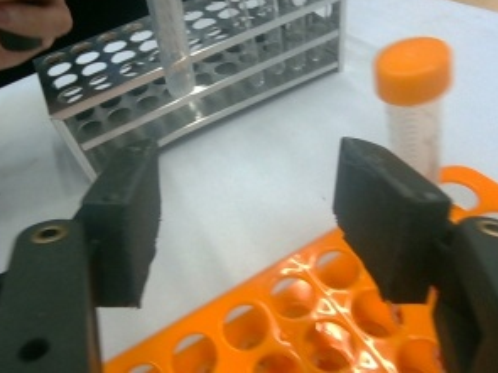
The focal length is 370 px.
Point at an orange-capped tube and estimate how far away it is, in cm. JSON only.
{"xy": [412, 64], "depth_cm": 10.5}
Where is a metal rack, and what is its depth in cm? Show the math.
Location: (112, 56)
Opposite edges: (55, 122), (343, 2)
Size in the image = √((343 - 55)² + (122 - 2)²) = 312 px
Real size ≈ 24.1 cm
Distance = focal length · real size / size in the image = 370 · 24.1 / 312 = 28.6 cm
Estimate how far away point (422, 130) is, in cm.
11.9
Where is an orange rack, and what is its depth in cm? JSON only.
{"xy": [306, 319], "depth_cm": 14.0}
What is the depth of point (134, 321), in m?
0.20
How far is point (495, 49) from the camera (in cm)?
31.7
